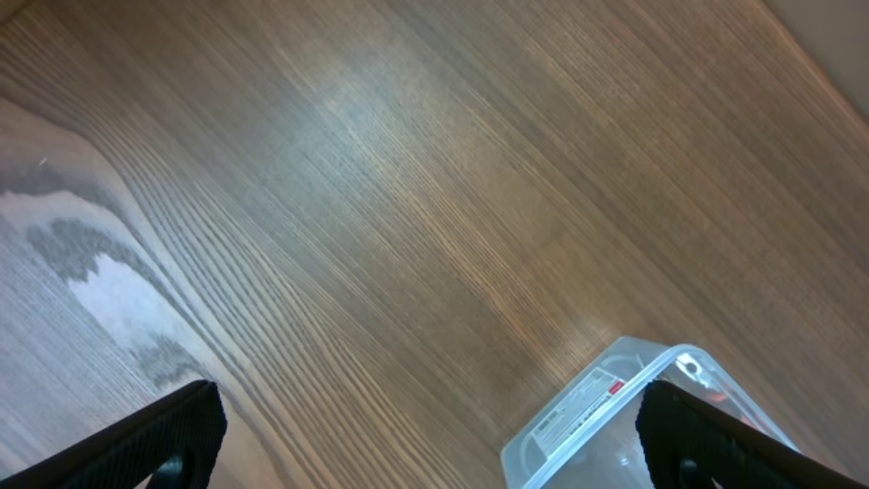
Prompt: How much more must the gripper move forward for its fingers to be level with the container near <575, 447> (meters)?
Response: 0.138 m

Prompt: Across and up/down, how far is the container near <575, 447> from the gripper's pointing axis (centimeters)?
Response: right by 9.5 cm, down by 18.3 cm

